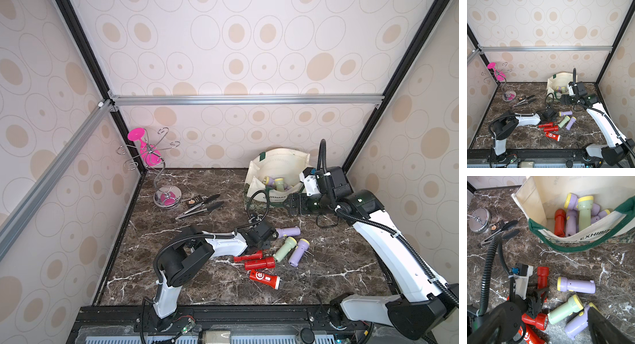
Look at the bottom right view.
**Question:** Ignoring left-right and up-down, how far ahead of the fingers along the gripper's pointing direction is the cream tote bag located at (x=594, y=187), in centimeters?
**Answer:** 31.0 cm in the pointing direction.

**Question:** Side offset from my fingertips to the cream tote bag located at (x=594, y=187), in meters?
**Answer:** Should be 0.153 m to the right.

